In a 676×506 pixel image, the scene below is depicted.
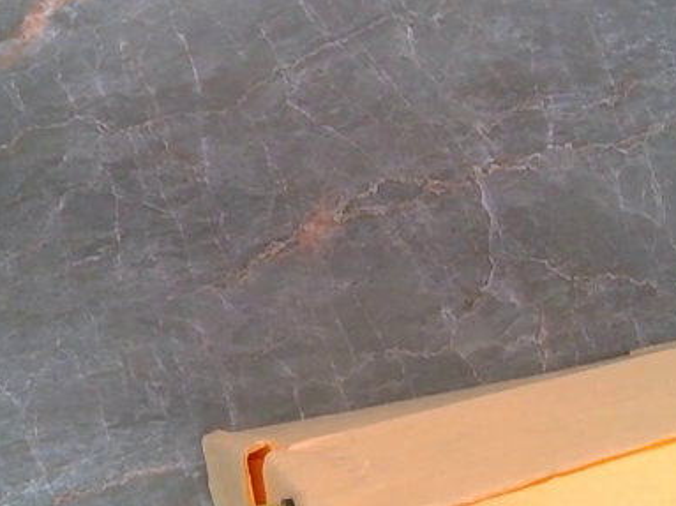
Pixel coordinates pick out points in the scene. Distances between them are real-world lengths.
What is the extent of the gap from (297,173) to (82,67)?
0.078 metres

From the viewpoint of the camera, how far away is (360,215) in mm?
234

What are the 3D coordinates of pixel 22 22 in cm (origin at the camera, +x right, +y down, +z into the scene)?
(-10.2, -7.5, 22.2)

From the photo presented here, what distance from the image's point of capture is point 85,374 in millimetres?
200

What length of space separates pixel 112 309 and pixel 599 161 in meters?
0.181

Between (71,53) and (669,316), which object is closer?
(71,53)

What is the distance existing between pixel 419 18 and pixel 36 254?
6.20 inches

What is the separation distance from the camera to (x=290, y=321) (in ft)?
0.720

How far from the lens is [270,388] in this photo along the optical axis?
0.213 meters

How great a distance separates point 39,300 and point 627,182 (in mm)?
209

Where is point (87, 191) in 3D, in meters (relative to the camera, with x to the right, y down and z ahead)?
(-0.078, -0.019, 0.214)

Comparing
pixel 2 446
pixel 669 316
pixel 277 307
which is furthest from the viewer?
pixel 669 316

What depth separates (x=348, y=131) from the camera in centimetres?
24.1

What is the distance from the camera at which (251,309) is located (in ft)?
0.713

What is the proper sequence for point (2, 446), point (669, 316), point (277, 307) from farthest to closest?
point (669, 316) > point (277, 307) > point (2, 446)

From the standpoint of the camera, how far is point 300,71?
242 mm

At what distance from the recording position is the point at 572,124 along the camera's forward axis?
0.265 meters

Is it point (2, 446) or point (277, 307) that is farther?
point (277, 307)

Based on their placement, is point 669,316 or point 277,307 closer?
point 277,307

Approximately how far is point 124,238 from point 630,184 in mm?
183

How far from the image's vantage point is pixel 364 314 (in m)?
0.226

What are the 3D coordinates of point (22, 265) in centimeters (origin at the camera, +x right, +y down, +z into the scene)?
(-9.5, 0.4, 20.3)

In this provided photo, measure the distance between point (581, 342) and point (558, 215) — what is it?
46 mm
